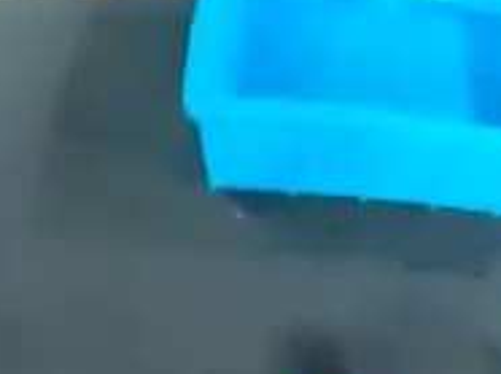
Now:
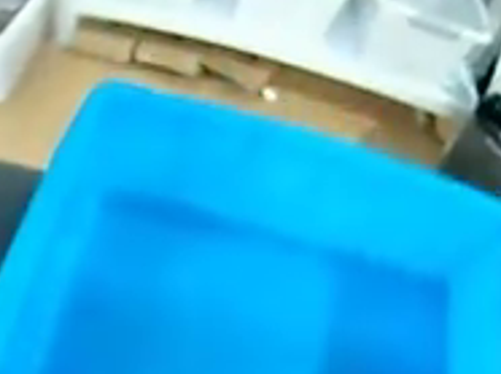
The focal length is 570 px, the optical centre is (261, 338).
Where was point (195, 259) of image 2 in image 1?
[343, 21]
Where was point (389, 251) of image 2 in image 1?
out of view
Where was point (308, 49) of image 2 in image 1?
out of view
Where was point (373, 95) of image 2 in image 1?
out of view
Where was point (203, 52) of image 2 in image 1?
out of view
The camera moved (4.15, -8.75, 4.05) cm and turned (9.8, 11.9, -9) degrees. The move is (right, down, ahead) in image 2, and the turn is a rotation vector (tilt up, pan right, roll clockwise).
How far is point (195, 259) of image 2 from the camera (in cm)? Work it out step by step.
Same point in image 1: (343, 21)
Lens distortion: too large to triangulate
Estimated depth ≈ 28.6 cm
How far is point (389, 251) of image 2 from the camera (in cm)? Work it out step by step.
Same point in image 1: out of view, so can't triangulate
Estimated depth ≈ 30.7 cm
